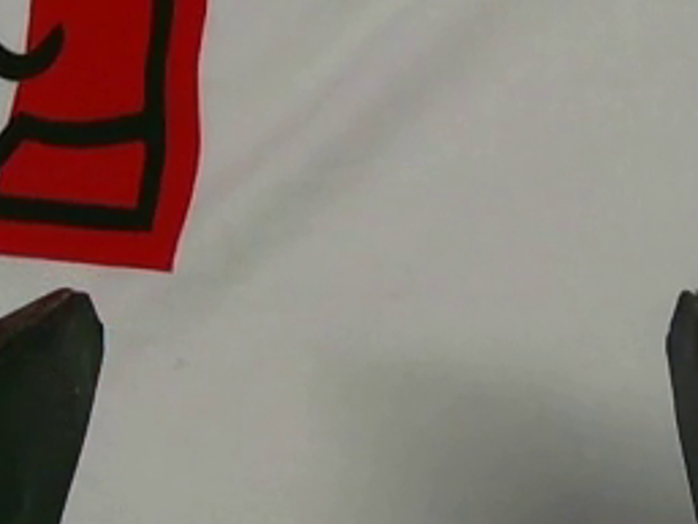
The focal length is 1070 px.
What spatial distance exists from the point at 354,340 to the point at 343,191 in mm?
34

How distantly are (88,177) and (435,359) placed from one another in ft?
0.34

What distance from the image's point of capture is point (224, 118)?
25.9cm

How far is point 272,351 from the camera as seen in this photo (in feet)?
0.84

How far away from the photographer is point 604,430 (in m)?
0.22

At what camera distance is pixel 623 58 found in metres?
0.21

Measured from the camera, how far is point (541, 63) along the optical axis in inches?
8.77

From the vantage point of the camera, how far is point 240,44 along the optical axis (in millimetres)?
256

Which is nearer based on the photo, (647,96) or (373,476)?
(647,96)

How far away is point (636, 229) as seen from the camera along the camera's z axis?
215 millimetres

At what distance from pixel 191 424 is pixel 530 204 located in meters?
0.10

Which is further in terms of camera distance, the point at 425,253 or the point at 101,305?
the point at 101,305

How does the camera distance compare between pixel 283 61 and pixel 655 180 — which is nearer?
pixel 655 180

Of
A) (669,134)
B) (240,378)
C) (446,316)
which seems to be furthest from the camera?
(240,378)

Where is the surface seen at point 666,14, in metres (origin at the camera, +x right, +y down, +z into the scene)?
(0.065, -0.050, 0.211)

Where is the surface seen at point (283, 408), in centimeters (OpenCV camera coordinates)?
(-1.5, 3.4, 25.5)

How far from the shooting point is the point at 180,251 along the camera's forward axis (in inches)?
10.48

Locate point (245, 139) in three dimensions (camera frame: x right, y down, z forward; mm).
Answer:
(-24, -29, 257)

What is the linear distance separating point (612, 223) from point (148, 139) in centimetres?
11.9

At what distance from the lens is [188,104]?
0.26 m

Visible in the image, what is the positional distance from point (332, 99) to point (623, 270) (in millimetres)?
78

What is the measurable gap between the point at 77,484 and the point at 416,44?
0.470ft

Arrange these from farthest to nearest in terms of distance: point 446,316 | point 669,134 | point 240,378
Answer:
1. point 240,378
2. point 446,316
3. point 669,134
